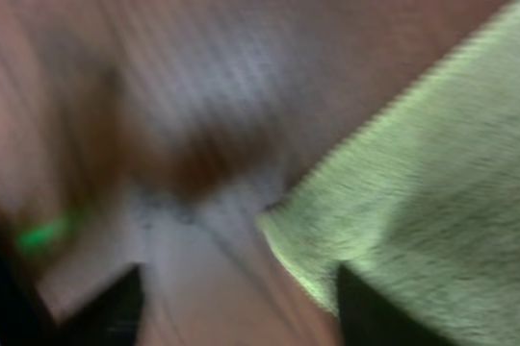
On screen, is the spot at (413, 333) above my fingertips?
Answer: No.
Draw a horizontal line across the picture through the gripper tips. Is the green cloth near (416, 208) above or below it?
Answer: The green cloth near (416, 208) appears above the gripper tips in the picture.
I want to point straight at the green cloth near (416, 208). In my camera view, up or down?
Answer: Should be up.
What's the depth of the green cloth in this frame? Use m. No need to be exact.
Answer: 0.10 m.
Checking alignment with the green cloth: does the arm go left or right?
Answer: Confirmed: right.
